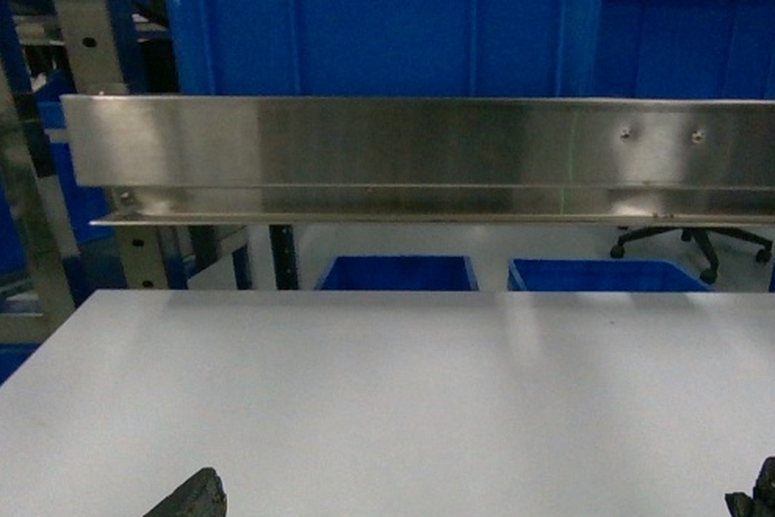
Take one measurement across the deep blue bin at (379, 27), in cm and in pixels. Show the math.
True span ~ 32.2 cm
Edge pixels: (171, 27), (595, 27)
Span in pixels = 595 - 171 = 424 px
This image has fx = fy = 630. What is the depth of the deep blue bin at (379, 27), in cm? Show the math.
Depth = focal length * true span / span in pixels = 630 * 32.2 / 424 = 47.8 cm
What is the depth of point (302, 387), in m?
0.47
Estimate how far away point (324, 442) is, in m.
0.41
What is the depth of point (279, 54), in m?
0.48
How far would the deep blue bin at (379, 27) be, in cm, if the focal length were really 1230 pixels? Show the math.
Depth = focal length * true span / span in pixels = 1230 * 32.2 / 424 = 93.4 cm
